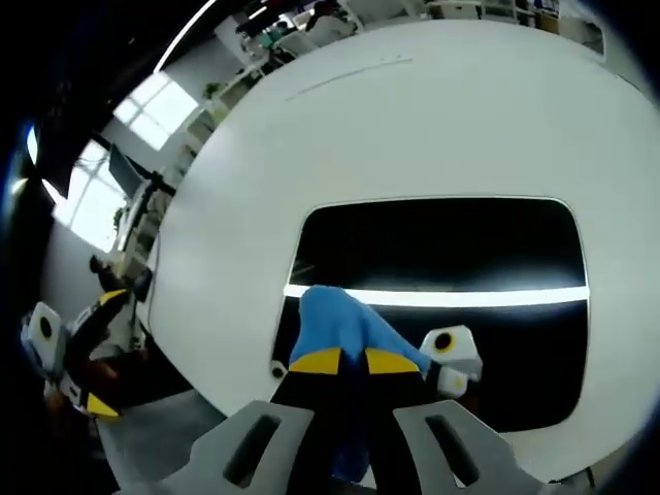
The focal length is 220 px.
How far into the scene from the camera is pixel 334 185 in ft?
0.692

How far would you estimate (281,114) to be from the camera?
378 millimetres

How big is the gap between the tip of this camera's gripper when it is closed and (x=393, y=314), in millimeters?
28

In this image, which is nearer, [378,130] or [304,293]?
[304,293]

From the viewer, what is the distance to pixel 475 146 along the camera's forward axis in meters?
0.156

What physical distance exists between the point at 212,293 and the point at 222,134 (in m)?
0.608

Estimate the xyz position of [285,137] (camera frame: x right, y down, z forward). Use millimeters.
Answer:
(-93, -189, 312)

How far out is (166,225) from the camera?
483 mm

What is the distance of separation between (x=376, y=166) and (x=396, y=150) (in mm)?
28

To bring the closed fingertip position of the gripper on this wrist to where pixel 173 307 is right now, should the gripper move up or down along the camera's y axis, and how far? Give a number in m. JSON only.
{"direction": "down", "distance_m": 0.038}

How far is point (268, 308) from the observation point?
0.186 metres

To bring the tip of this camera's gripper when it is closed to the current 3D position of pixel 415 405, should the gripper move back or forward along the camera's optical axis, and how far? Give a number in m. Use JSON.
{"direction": "back", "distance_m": 0.067}

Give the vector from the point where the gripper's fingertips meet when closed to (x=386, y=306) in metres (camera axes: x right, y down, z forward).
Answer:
(0.018, -0.020, 0.011)

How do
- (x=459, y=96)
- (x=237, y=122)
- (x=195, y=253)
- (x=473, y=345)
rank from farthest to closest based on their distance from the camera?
1. (x=237, y=122)
2. (x=195, y=253)
3. (x=459, y=96)
4. (x=473, y=345)

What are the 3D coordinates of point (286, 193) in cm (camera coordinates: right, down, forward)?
(-6.5, -7.0, 24.2)

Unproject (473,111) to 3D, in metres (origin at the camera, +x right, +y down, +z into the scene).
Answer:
(0.148, -0.158, 0.172)

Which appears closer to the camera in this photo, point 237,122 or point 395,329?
point 395,329

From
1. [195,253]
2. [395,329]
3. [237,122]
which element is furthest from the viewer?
[237,122]

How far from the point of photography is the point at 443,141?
174 millimetres

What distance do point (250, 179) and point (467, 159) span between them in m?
0.294

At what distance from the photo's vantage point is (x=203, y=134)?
3489mm

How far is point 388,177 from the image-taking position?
0.185 meters

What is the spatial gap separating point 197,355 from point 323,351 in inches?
8.61

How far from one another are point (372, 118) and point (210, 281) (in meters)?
0.296

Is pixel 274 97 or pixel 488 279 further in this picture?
pixel 274 97

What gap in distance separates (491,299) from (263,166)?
32.8 centimetres

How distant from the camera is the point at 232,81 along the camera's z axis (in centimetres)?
273.8
